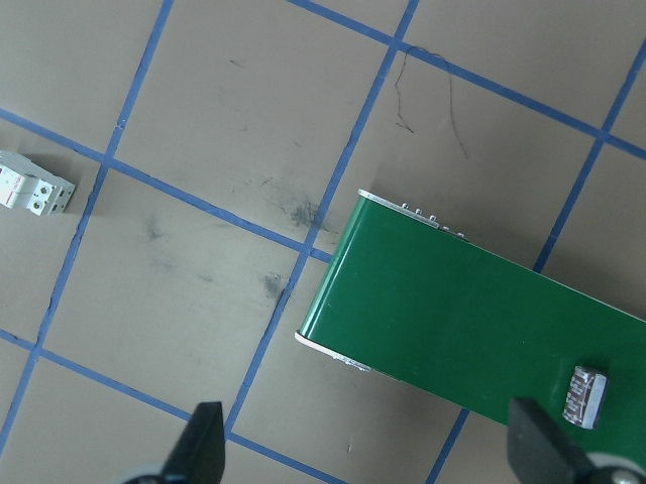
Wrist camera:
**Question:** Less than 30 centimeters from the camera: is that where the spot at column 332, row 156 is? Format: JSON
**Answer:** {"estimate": false}

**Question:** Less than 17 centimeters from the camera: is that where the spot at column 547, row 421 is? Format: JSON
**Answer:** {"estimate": true}

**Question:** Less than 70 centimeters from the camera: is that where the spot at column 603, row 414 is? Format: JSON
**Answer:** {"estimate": true}

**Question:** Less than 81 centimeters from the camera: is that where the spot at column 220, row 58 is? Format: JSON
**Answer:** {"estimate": true}

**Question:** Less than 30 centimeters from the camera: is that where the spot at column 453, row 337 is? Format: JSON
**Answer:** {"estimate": false}

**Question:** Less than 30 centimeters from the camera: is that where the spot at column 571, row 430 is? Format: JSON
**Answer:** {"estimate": false}

